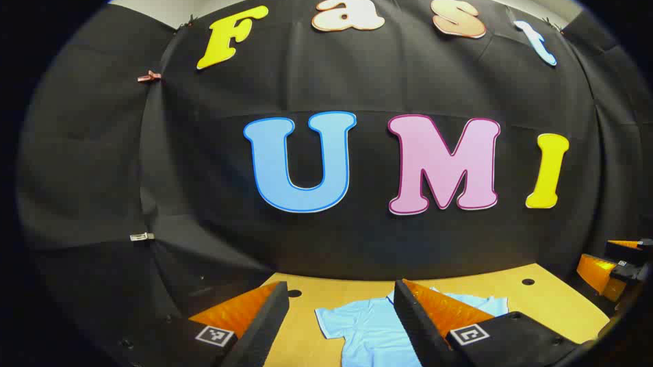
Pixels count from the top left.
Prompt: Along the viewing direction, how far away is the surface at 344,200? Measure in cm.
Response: 62.1

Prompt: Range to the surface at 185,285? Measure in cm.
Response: 61.6

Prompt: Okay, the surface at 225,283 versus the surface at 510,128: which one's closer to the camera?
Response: surface at 510,128

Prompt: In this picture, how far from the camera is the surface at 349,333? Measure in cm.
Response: 45.8

